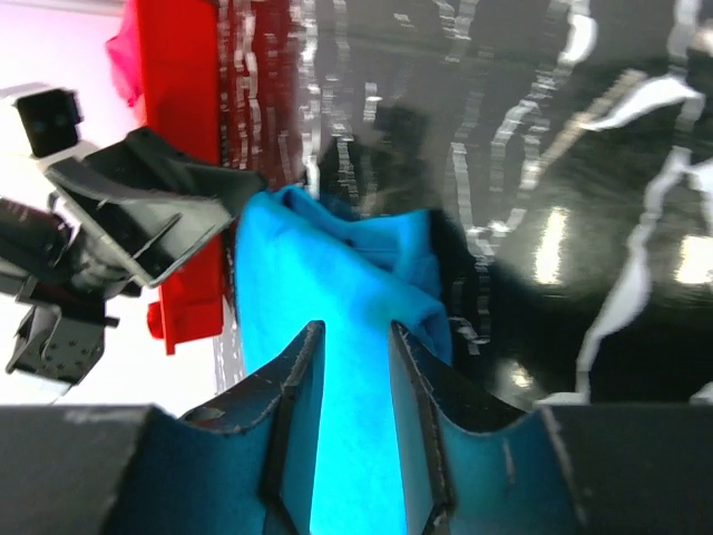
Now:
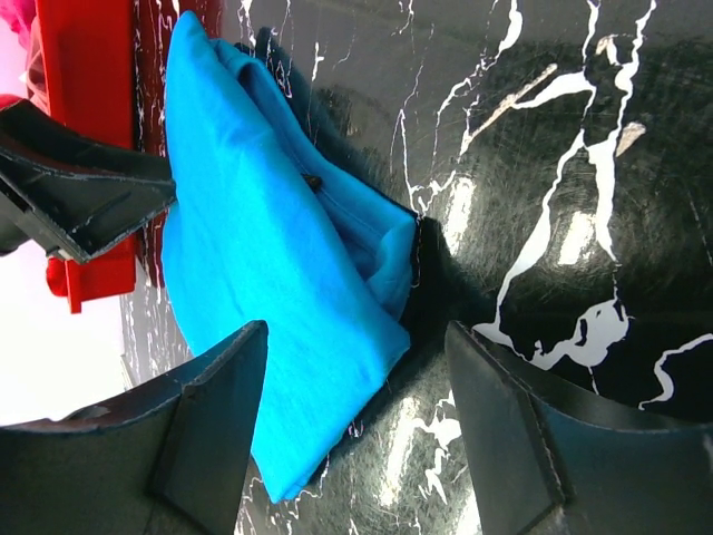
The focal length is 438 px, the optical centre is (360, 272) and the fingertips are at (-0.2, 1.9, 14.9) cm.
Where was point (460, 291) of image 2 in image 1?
[537, 350]
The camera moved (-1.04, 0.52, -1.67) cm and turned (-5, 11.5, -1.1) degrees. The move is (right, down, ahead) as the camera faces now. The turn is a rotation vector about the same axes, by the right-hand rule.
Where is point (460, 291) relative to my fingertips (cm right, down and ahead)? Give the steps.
In image 1: (537, 350)
Lens distortion: small
With the camera's turn undone = (537, 350) rotated by (5, -11.5, 1.1) degrees = (439, 310)
Disparity in x = 439 - 460 = -21 px
Pixels from centre = 439 - 360 = 79 px
Depth = (focal length · move right - pixels from centre · move ahead) / disparity = (438 · (-1.04) - 79 · (-1.67)) / (-21) = (-455.52 - (-131.93)) / (-21) = -323.59 / (-21) = 15.4 cm
Right of the camera = (x - centre x) · depth / focal length = (460 - 360) · 15.4 / 438 = 3.5 cm
Down from the camera = (y - centre y) · depth / focal length = (291 - 272) · 15.4 / 438 = 0.7 cm
From the fingertips = (right, down, depth) - fingertips = (3.5, 0.7, 15.4) - (-0.2, 1.9, 14.9) = (3.7, -1.2, 0.5) cm
Would closing now pinch that exact spot? maybe
